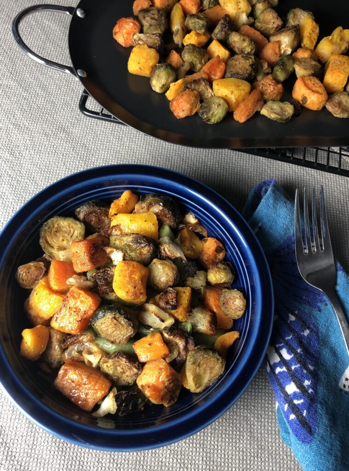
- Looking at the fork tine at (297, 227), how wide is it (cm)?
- 0.4 centimeters
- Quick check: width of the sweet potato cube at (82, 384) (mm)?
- 25 millimeters
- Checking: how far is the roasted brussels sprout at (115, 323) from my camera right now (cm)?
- 39.6 centimeters
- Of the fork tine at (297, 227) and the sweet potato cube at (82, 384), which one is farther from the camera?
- the fork tine
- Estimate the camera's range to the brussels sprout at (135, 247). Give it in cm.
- 41.9 centimeters
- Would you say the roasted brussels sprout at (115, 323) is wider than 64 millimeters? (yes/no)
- no
